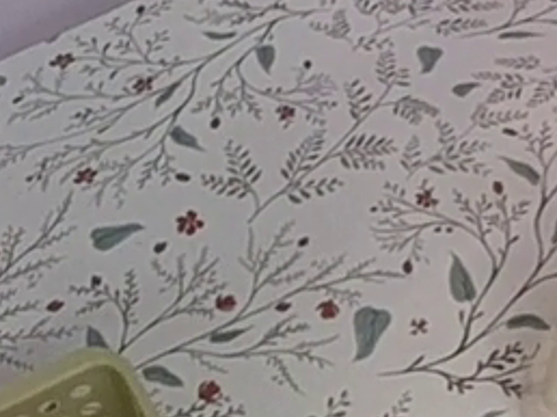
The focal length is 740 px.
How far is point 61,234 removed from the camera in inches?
17.00

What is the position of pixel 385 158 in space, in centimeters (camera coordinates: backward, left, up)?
(-46.0, -6.7, 3.1)

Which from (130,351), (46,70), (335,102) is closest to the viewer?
(130,351)

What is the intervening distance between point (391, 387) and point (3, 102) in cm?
34.2

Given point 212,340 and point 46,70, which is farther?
point 46,70

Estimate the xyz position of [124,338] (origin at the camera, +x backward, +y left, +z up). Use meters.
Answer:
(-0.387, 0.083, -0.070)

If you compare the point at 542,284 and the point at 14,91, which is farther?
the point at 14,91

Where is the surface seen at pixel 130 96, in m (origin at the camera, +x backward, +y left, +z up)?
(-0.505, 0.103, 0.079)

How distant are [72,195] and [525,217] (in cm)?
27.9

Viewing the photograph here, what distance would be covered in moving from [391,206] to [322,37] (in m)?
0.165

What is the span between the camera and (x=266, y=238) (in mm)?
425

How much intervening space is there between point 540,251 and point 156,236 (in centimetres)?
22.5

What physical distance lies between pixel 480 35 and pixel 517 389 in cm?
28.2

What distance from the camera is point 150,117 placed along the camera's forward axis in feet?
1.611

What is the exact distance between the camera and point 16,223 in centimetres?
43.8

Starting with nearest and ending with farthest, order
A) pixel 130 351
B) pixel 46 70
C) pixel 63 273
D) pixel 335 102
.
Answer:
pixel 130 351 < pixel 63 273 < pixel 335 102 < pixel 46 70

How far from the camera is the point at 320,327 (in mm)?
387

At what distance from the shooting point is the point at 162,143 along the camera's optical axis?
476mm

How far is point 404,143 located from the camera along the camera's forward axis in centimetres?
46.7

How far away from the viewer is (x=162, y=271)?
0.412 meters

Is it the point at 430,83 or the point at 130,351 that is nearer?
the point at 130,351

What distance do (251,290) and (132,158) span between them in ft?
0.421

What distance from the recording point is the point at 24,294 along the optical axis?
405mm
